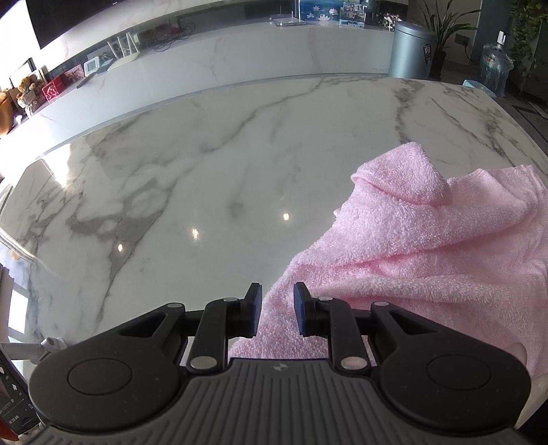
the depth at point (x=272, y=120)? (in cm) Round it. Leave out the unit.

33

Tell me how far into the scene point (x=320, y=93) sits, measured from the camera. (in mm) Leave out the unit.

374

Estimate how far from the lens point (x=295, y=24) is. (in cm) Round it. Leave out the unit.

108

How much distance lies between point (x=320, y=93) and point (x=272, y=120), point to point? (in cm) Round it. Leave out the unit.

11

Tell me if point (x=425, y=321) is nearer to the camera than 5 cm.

no

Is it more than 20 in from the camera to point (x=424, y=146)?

no

